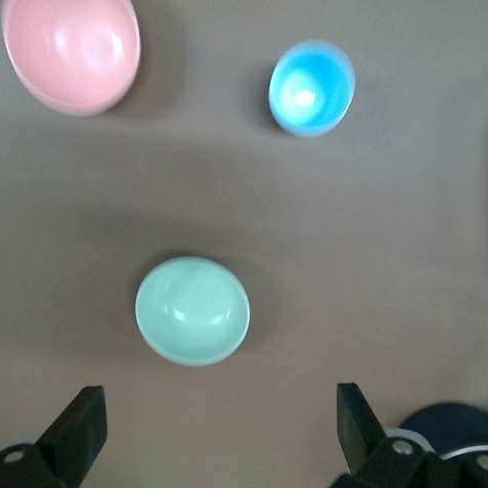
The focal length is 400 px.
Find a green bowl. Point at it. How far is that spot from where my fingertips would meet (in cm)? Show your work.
Where the fingertips would meet: pixel (222, 388), depth ≈ 16.4 cm
Green bowl: pixel (192, 309), depth ≈ 51.3 cm
Ahead = object depth - fingertip depth = 51.3 - 16.4 = 34.9 cm
Right of the fingertips ≈ -6.2 cm
Down from the fingertips ≈ 2.4 cm
Total distance = √(ahead² + right² + down²) = √(34.9² + (-6.2)² + 2.4²) = 35.5 cm
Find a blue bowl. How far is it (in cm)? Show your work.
Position in the image: (312, 80)
Opposite edges: (275, 70), (347, 106)
Apparent span = √((347 - 275)² + (106 - 70)²) = 80 px
Physical span ≈ 8.2 cm
Distance from the camera = focal length · physical span / apparent span = 400 · 8.2 / 80 = 41.0 cm
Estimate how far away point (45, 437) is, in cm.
11.5
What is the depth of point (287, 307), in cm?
51.3
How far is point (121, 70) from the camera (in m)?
0.425
